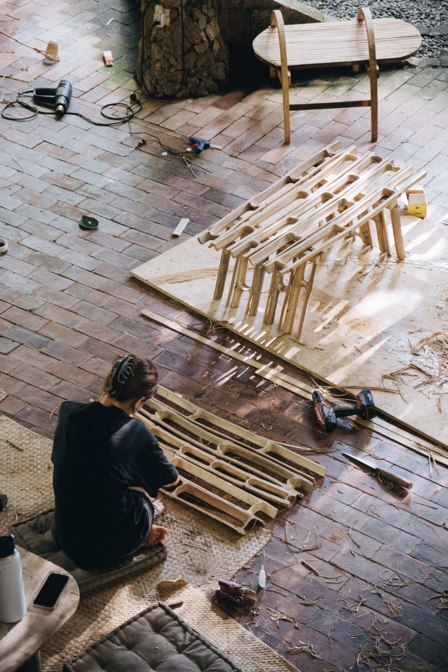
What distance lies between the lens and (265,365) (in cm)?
448

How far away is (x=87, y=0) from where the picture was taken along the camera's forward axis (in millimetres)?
8305

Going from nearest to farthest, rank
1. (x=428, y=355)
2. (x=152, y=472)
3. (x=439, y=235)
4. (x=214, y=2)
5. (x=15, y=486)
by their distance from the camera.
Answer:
1. (x=152, y=472)
2. (x=15, y=486)
3. (x=428, y=355)
4. (x=439, y=235)
5. (x=214, y=2)

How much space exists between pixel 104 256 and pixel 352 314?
183cm

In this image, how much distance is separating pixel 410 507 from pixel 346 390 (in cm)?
84

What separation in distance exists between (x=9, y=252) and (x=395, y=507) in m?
3.24

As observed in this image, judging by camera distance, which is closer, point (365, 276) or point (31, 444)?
point (31, 444)

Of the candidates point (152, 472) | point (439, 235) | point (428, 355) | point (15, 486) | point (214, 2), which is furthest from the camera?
point (214, 2)

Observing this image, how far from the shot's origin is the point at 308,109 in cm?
626

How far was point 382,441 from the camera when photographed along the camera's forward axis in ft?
13.2

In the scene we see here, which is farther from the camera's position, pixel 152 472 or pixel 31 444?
pixel 31 444

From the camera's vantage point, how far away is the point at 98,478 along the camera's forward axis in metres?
2.89

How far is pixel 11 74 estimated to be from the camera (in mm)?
7258

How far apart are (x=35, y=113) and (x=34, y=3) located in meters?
2.32

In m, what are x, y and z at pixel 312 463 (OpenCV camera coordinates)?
(0.46, 0.67, 3.81)

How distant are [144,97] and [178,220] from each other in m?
1.99

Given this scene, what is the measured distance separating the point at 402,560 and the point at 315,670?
2.33 ft

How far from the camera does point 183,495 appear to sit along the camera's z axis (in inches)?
146

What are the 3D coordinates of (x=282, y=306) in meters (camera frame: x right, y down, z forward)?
(0.39, -0.20, 4.82)

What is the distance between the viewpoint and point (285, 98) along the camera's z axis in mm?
6156

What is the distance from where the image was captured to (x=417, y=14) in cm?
808

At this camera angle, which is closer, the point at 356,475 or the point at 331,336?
the point at 356,475

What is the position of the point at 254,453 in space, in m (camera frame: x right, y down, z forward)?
(0.16, 0.62, 3.86)
